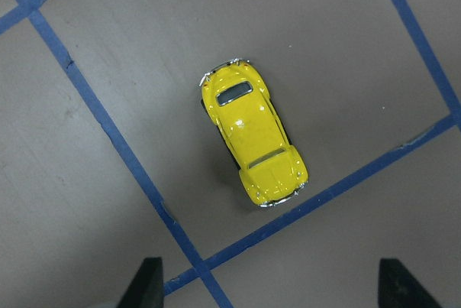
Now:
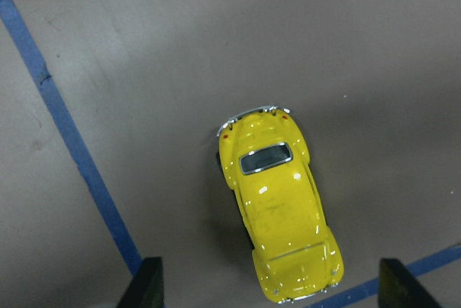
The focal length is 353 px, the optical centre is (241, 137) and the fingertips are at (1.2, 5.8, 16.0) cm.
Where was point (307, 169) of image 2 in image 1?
[267, 99]
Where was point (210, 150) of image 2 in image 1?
[196, 99]
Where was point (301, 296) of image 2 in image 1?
[279, 199]
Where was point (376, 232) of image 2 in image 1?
[332, 146]
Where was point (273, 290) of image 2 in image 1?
[256, 194]
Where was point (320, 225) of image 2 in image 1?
[281, 137]
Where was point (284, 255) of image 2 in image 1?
[258, 162]
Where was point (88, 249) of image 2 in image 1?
[117, 188]
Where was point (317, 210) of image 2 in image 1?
[275, 124]
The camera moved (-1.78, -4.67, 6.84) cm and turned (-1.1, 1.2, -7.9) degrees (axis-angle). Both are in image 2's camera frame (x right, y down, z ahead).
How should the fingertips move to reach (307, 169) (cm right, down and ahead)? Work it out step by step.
In image 1: (267, 99)
Lens distortion: small
With the camera's turn undone = (267, 99) rotated by (1.1, -1.2, 7.9) degrees = (265, 96)
Shift in y = 96 - 169 = -73 px
Pixels from centre = 96 - 137 = -41 px
Depth = (focal length * move down - pixels from centre * move ahead) / shift = (353 * (-4.67) - (-41) * 6.84) / (-73) = (-1648.51 - (-280.44)) / (-73) = -1368.07 / (-73) = 18.7 cm
Right of the camera = (x - centre x) * depth / focal length = (307 - 241) * 18.7 / 353 = 3.5 cm
Down from the camera = (y - centre y) * depth / focal length = (169 - 137) * 18.7 / 353 = 1.7 cm
From the fingertips = (right, down, depth) - fingertips = (3.5, 1.7, 18.7) - (1.2, 5.8, 16.0) = (2.3, -4.1, 2.7) cm
Between the fingers? no
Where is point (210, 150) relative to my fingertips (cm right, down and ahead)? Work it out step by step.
In image 1: (196, 99)
Lens distortion: small
With the camera's turn undone = (196, 99) rotated by (1.1, -1.2, 7.9) degrees = (195, 86)
Shift in y = 86 - 150 = -64 px
Pixels from centre = 86 - 137 = -51 px
Depth = (focal length * move down - pixels from centre * move ahead) / shift = (353 * (-4.67) - (-51) * 6.84) / (-64) = (-1648.51 - (-348.84)) / (-64) = -1299.67 / (-64) = 20.3 cm
Right of the camera = (x - centre x) * depth / focal length = (210 - 241) * 20.3 / 353 = -1.8 cm
Down from the camera = (y - centre y) * depth / focal length = (150 - 137) * 20.3 / 353 = 0.7 cm
From the fingertips = (right, down, depth) - fingertips = (-1.8, 0.7, 20.3) - (1.2, 5.8, 16.0) = (-3.0, -5.1, 4.3) cm
Between the fingers? no
